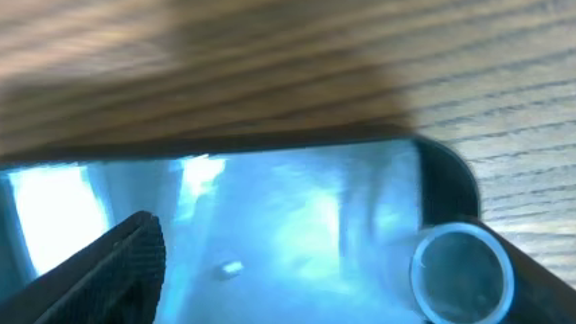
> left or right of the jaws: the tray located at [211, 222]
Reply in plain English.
To reach the tray located at [211, 222], the hand has to go left.
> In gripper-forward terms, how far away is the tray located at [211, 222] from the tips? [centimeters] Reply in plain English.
The along-axis distance from the fingertips to the tray located at [211, 222] works out to 6.4 cm.
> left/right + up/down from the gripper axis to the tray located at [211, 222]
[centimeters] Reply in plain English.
To center the tray located at [211, 222] on the tool axis, the gripper moves 3.9 cm left and 5.6 cm down.
